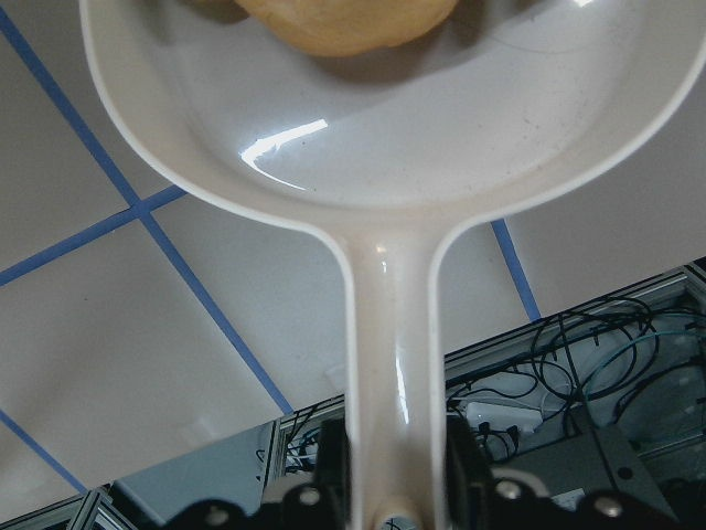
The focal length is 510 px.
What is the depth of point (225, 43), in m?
0.222
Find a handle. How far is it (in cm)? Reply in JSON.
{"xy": [395, 413], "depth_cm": 14.8}
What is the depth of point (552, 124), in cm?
20.6
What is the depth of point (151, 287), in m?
0.438
